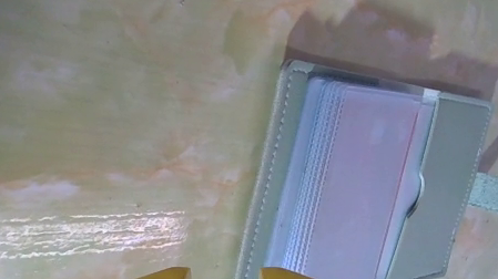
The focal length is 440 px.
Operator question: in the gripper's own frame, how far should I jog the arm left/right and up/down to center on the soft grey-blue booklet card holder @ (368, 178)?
5.8 cm right / 3.3 cm down
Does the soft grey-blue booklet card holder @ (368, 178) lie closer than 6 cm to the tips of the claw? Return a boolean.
false
